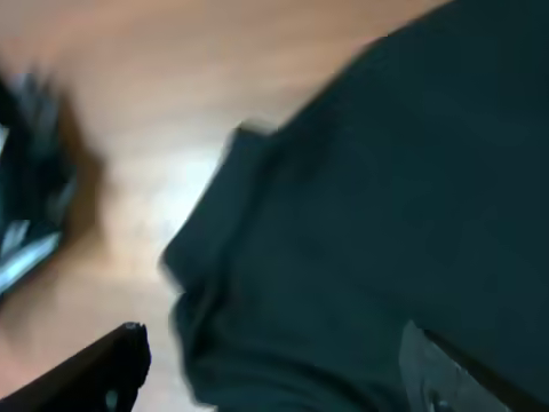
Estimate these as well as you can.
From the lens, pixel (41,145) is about 414 mm away.
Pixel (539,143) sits 253 mm from the camera.
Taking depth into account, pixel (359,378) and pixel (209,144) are 255 mm apart.
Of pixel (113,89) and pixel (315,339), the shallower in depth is pixel (315,339).
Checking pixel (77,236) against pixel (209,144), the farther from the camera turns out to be pixel (77,236).
